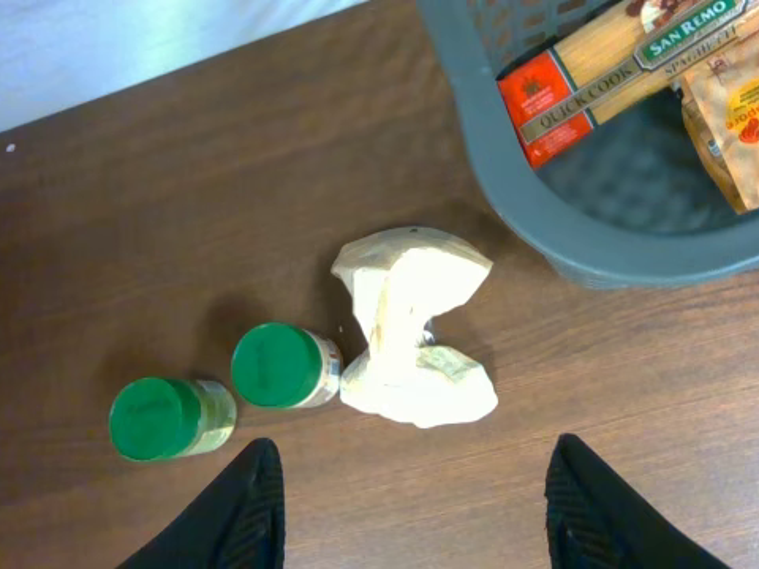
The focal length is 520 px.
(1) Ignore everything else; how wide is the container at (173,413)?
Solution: 6.1 cm.
